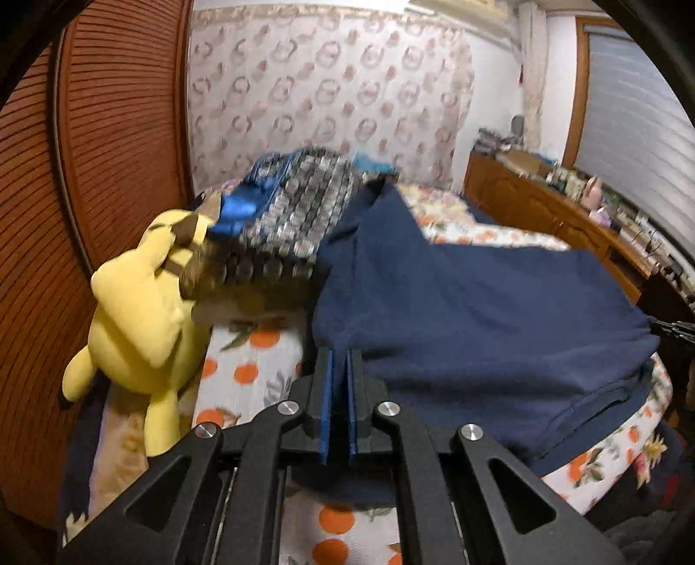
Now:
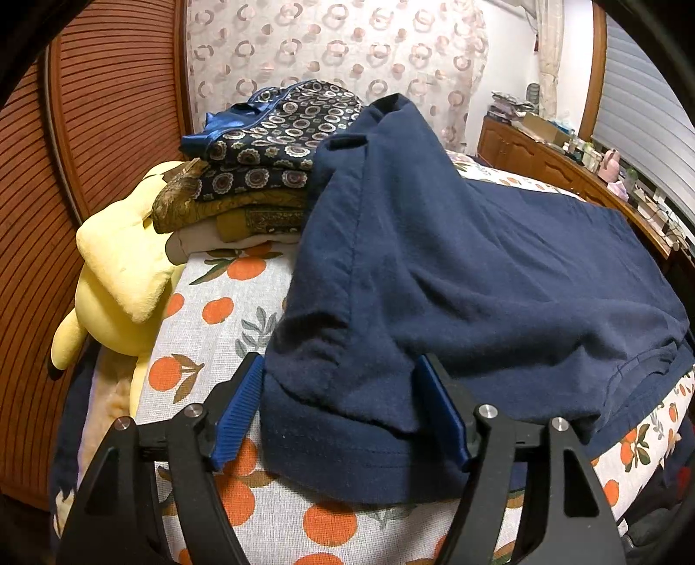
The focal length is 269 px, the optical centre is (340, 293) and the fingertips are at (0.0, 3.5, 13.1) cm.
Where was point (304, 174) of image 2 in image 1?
[310, 268]
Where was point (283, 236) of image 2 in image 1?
[291, 312]
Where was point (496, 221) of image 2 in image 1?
[465, 289]
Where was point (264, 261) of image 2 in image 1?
[278, 332]
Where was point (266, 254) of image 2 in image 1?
[278, 325]
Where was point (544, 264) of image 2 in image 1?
[506, 322]
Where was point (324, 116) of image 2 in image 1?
[322, 198]
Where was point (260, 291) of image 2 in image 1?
[278, 358]
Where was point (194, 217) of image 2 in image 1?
[219, 295]
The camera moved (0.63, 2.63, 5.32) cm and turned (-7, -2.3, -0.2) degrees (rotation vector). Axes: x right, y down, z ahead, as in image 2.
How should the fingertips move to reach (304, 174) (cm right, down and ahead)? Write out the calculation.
In image 1: (310, 268)
Lens distortion: too large to triangulate
Estimated depth ≈ 14.4 cm
Right of the camera ≈ -2.1 cm
Down from the camera ≈ -6.9 cm
From the fingertips = (right, down, depth) − fingertips = (-2.1, -6.9, 14.4) − (0.0, 3.5, 13.1) = (-2.1, -10.4, 1.3) cm
Would closing now pinch that exact spot? no
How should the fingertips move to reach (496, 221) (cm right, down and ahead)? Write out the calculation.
In image 1: (465, 289)
Lens distortion: too large to triangulate
Estimated depth ≈ 19.2 cm
Right of the camera ≈ 13.0 cm
Down from the camera ≈ -6.0 cm
From the fingertips = (right, down, depth) − fingertips = (13.0, -6.0, 19.2) − (0.0, 3.5, 13.1) = (13.0, -9.5, 6.1) cm
Would closing now pinch that exact spot? no
